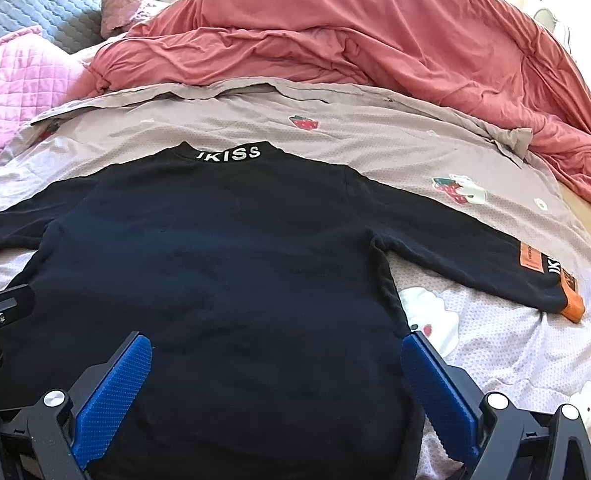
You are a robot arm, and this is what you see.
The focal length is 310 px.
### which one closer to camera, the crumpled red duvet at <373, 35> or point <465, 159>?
Point <465, 159>.

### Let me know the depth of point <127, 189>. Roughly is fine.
Roughly 38 centimeters.

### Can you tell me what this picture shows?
A long-sleeved top is spread out on a bed with a patterned sheet and rumpled bedding behind it, while gripper fingers reach in from the lower edges.

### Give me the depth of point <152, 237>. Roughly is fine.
Roughly 32 centimeters.

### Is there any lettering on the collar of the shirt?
Yes, white letters

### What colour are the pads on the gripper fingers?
Bright blue

